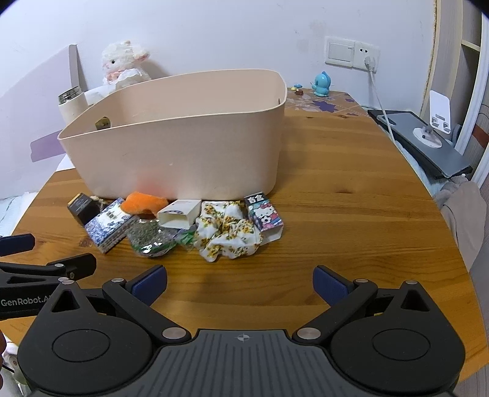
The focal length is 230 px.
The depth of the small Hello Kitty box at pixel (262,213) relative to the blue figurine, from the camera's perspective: closer.
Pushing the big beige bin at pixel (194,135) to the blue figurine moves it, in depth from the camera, farther
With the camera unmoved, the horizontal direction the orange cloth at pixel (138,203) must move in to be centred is right.
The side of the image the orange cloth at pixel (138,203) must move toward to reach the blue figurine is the right.
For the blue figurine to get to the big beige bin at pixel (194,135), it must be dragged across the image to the left.
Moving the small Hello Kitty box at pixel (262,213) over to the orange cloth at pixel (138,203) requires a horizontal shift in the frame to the left.
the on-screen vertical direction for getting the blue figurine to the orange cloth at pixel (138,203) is down
